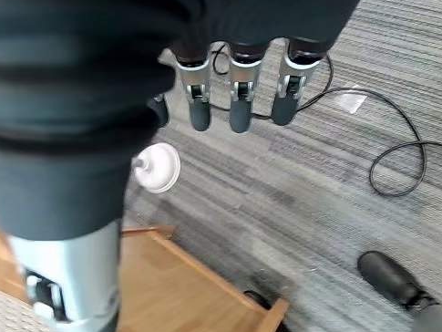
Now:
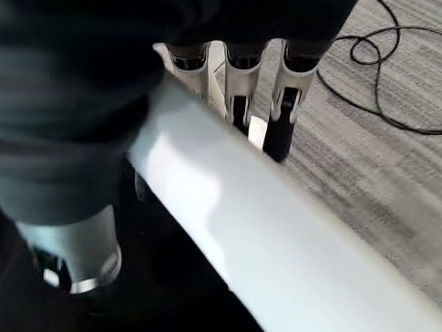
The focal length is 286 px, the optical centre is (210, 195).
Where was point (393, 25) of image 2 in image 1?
hidden
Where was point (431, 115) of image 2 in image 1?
hidden
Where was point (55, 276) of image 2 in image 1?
on the gripper
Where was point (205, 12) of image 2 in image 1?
on the gripper
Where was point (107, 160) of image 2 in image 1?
on the gripper
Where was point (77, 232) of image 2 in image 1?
on the gripper
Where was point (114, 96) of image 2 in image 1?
on the gripper
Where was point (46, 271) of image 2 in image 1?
on the gripper
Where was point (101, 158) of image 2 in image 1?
on the gripper
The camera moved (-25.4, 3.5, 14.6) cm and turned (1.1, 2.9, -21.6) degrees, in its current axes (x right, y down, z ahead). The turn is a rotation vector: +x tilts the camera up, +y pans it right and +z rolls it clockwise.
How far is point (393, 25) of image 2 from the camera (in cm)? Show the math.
Same point in image 1: hidden, so can't triangulate
Estimated depth ≈ 78.5 cm
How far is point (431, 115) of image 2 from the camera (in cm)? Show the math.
Same point in image 1: hidden, so can't triangulate
Estimated depth ≈ 69.5 cm
